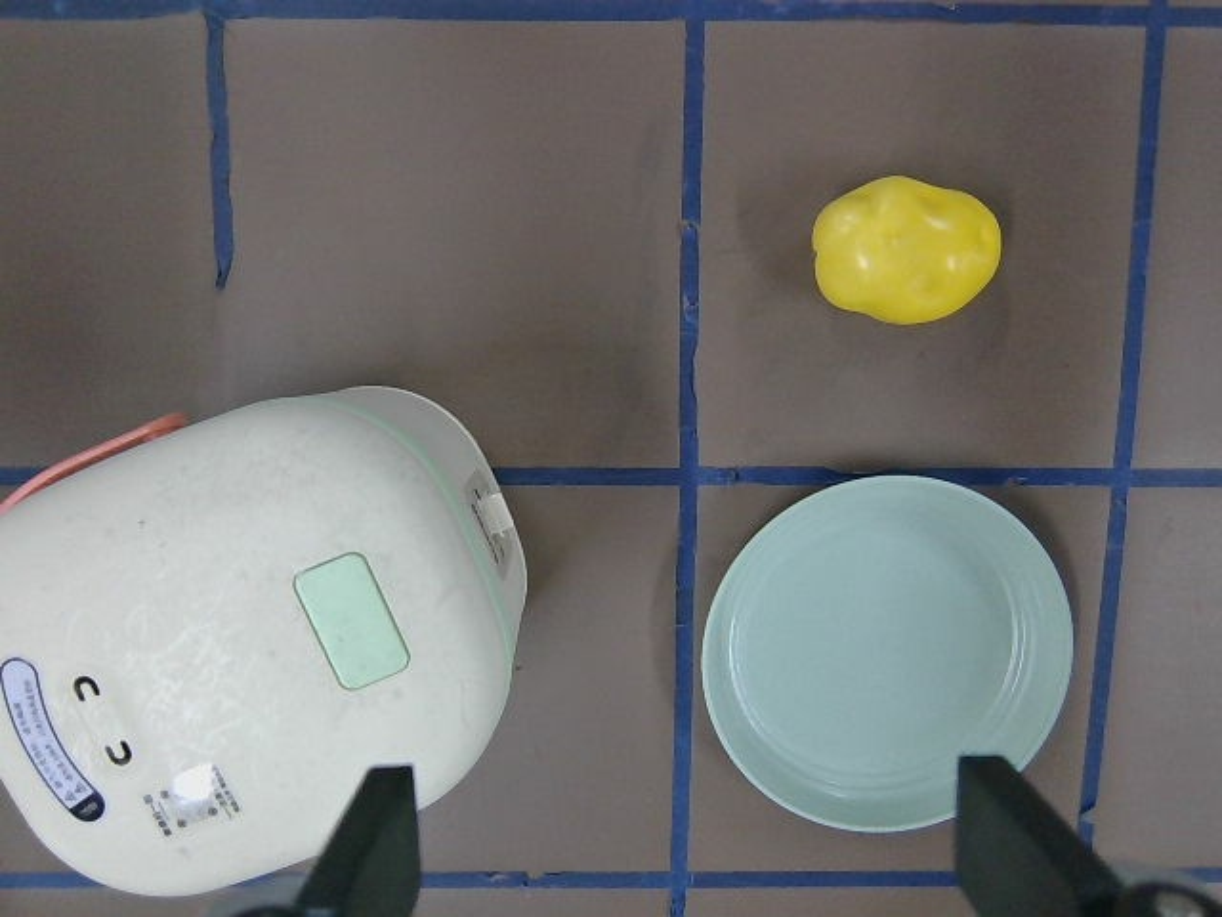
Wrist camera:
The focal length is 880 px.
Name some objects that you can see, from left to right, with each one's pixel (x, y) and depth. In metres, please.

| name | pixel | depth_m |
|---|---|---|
| white rice cooker | [210, 631] | 0.300 |
| light green plate | [877, 633] | 0.497 |
| yellow bell pepper | [892, 249] | 0.423 |

